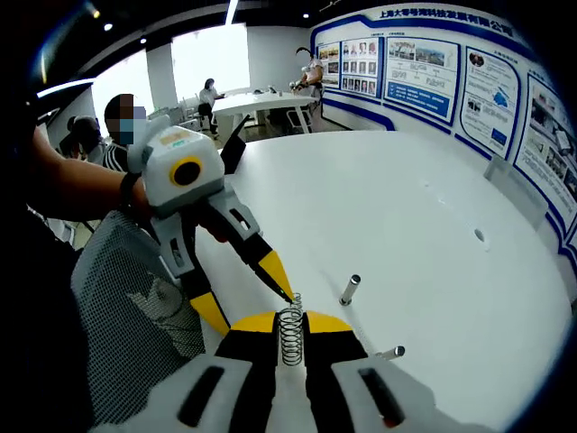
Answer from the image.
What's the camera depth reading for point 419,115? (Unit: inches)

68.0

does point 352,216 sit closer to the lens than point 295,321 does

no

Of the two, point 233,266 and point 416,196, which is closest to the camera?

point 233,266

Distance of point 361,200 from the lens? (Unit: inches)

15.5

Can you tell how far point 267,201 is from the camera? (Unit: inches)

15.6

